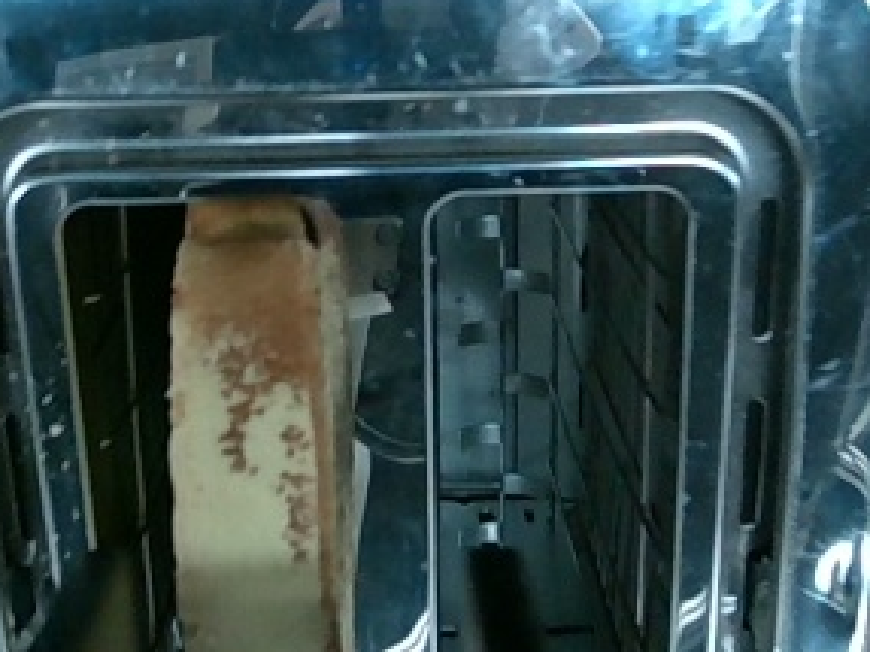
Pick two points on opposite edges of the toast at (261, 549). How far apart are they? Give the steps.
Real size ≈ 2.0 cm
Endpoints: (174, 551), (347, 549)
Apparent size = √((347 − 174)² + (551 − 549)²) = 173 px
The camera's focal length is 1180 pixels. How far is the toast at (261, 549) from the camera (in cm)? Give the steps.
Distance from the camera = focal length × real size / apparent size = 1180 × 2.0 / 173 = 13.6 cm
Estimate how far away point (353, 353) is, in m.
0.170
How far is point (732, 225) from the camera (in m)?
0.164
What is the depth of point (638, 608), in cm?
21.2
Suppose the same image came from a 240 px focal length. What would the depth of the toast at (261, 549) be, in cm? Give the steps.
Distance from the camera = focal length × real size / apparent size = 240 × 2.0 / 173 = 2.8 cm
